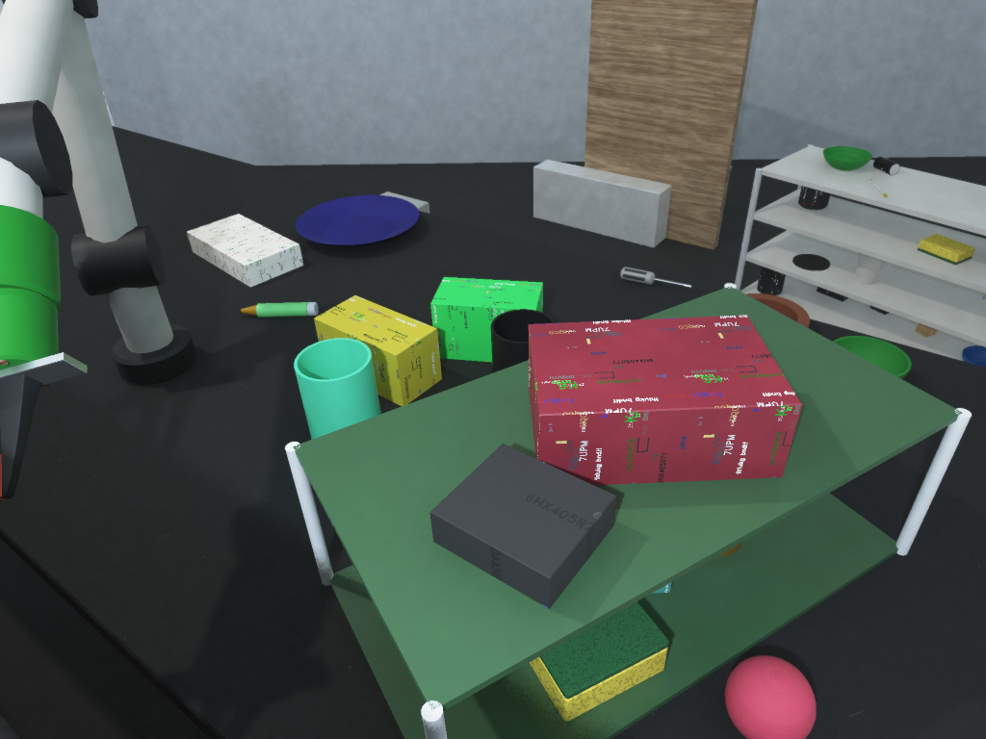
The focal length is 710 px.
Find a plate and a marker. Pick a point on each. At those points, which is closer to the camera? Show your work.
Plate: at (357, 220), depth ≈ 120.0 cm
Marker: at (282, 309), depth ≈ 94.4 cm
Comparison: 94.4 < 120.0
Closer to the camera: marker
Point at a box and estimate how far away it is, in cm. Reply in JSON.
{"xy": [659, 400], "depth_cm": 43.8}
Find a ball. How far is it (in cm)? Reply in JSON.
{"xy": [769, 700], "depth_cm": 44.6}
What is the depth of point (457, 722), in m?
0.489
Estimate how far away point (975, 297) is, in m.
1.874
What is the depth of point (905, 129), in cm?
380.3
